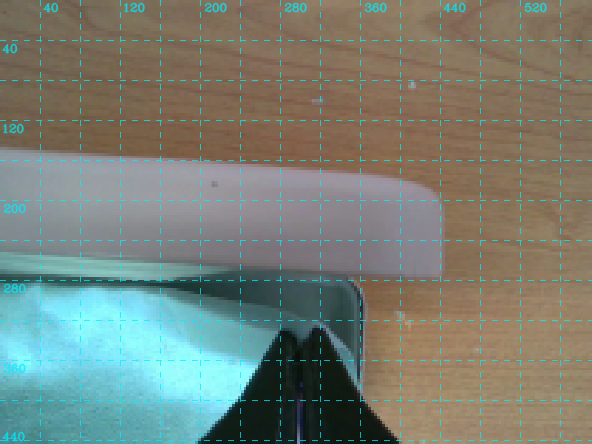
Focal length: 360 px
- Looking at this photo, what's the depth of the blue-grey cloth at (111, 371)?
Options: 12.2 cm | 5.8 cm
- 12.2 cm
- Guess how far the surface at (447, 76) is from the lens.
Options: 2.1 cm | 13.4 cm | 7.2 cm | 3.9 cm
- 13.4 cm
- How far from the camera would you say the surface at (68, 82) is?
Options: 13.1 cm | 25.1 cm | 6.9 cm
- 13.1 cm
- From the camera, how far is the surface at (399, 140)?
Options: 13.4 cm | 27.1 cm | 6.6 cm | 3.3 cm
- 13.4 cm
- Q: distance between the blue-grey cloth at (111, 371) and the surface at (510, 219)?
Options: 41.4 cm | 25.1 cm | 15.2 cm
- 15.2 cm
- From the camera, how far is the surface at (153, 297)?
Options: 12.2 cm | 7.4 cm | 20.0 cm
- 12.2 cm
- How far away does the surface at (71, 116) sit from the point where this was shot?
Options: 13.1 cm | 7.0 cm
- 13.1 cm
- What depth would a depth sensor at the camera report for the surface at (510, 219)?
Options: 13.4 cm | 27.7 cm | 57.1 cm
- 13.4 cm
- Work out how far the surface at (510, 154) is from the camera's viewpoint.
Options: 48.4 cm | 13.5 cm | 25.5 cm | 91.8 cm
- 13.5 cm
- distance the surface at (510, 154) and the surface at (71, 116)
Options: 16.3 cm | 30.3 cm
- 16.3 cm
